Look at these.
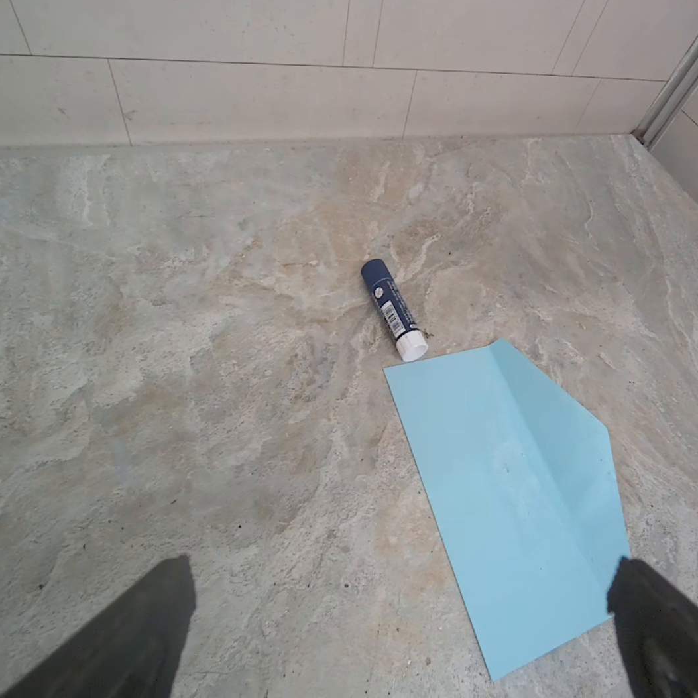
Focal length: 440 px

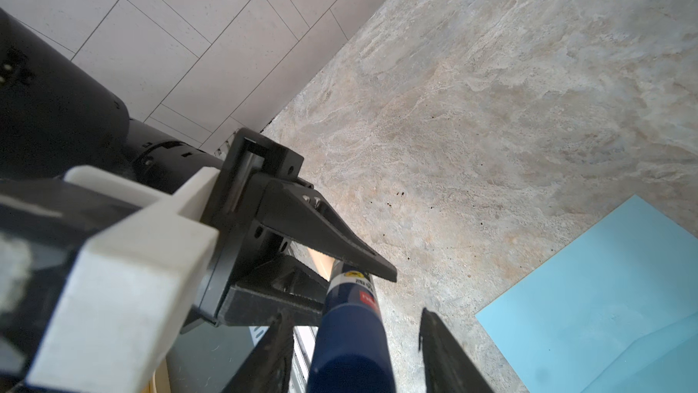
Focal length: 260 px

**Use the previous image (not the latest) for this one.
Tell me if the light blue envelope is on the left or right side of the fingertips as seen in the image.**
right

